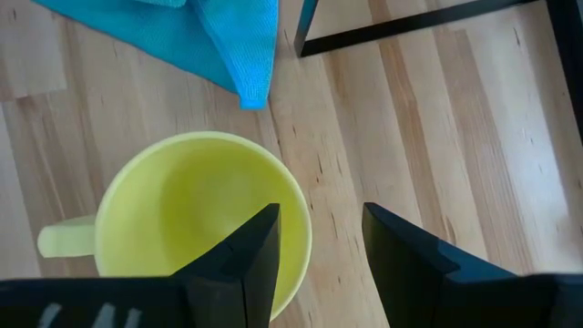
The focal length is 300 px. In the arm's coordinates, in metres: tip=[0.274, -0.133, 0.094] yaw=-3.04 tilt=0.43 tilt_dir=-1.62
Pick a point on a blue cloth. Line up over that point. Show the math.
Blue cloth: pixel (211, 35)
Going straight down, the gripper lands at: (302, 199)
Offset right in the image ~ -0.061 m
Offset up in the image ~ 0.109 m
Image right, in the arm's axes = (cos(yaw), sin(yaw)) = (cos(-3.04), sin(-3.04)) = (-0.995, -0.101)
Image up, in the arm's axes = (-sin(yaw), cos(yaw)) = (0.101, -0.995)
Move = offset right * image right + offset up * image up = -0.061 * (-0.995, -0.101) + 0.109 * (0.101, -0.995) = (0.072, -0.102) m
Goal = tip + move = (0.274, -0.133) + (0.072, -0.102) = (0.346, -0.235) m
Distance to move = sqrt(0.072**2 + (-0.102)**2) = 0.125 m
Lined up already (within 0.02 m)? 0.125 >= 0.02, so no
